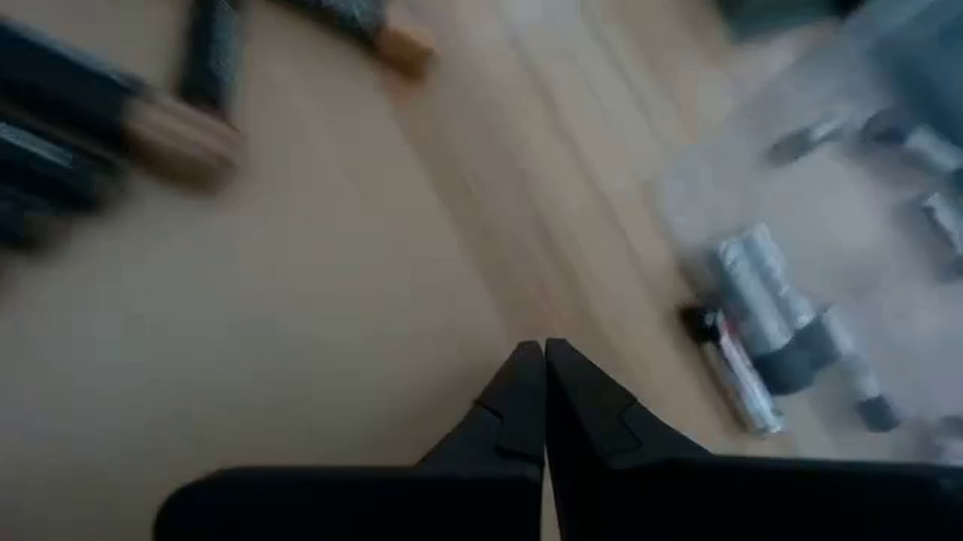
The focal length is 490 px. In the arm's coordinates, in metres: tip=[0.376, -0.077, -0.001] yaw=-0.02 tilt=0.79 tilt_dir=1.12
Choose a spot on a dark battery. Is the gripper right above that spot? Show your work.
Dark battery: pixel (51, 170)
Spot straight below the gripper: (513, 362)
Gap right in the image ≈ -0.093 m
Gap up in the image ≈ 0.025 m
Image right, in the arm's axes = (cos(yaw), sin(yaw)) = (cos(-0.02), sin(-0.02)) = (1.000, -0.020)
Image up, in the arm's axes = (-sin(yaw), cos(yaw)) = (0.020, 1.000)
Move = gap right * image right + gap up * image up = -0.093 * (1.000, -0.020) + 0.025 * (0.020, 1.000) = (-0.092, 0.027) m
Goal = tip + move = (0.376, -0.077) + (-0.092, 0.027) = (0.284, -0.050) m
Length of the move = sqrt((-0.092)^2 + 0.027^2) = 0.096 m
Lined up (within 0.02 m)? 0.096 >= 0.02, so no
